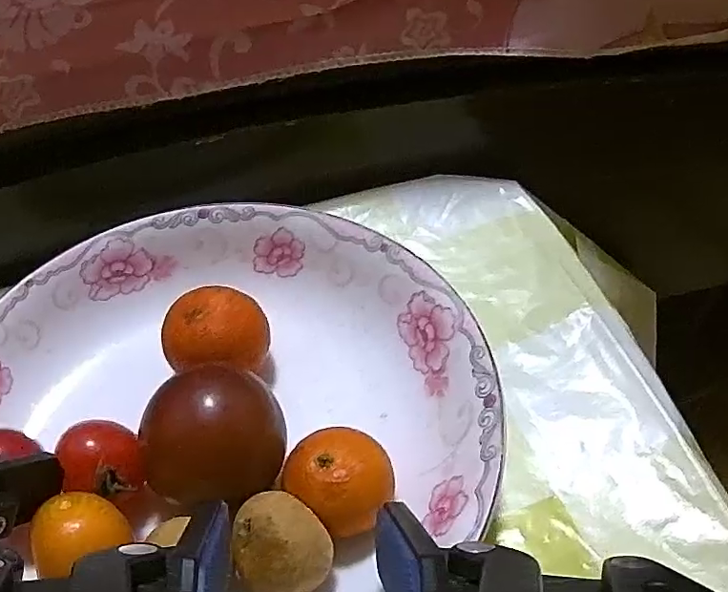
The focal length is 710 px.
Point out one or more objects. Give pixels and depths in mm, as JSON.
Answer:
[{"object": "green checked plastic cover", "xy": [575, 398], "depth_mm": 222}, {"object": "red tomato", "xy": [2, 448], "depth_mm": 178}, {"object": "big dark tomato", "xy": [212, 434], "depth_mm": 179}, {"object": "brown longan", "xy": [282, 545], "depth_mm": 167}, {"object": "white floral plate", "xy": [375, 295], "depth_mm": 234}]

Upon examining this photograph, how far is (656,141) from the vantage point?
1.040 ft

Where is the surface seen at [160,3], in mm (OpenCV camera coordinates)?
(-73, -110, 240)

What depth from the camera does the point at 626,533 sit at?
0.617 feet

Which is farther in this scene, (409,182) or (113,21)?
(409,182)

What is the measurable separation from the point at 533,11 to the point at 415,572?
0.235 m

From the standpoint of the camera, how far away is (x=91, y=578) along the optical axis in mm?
82

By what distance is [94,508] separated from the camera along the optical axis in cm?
17.1

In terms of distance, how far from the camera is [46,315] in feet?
0.766

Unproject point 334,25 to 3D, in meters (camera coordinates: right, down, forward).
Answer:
(-0.010, -0.104, 0.259)

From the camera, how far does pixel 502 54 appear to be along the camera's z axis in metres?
0.271

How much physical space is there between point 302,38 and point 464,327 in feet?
0.429

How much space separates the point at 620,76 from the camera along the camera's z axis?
0.954 feet

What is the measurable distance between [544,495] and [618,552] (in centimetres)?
2.9

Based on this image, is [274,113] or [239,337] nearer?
[239,337]

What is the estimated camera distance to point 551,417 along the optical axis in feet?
0.717

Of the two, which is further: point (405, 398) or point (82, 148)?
point (82, 148)
